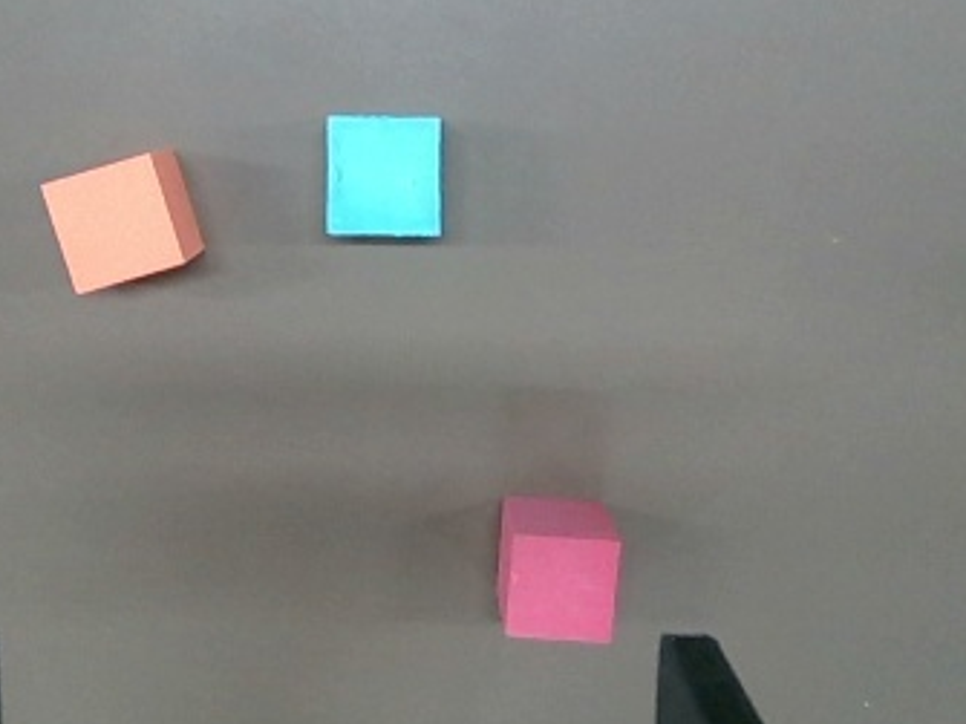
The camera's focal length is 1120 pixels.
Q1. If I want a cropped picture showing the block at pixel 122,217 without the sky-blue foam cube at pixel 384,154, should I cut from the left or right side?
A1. right

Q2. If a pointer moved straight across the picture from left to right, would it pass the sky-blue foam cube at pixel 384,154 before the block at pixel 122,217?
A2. no

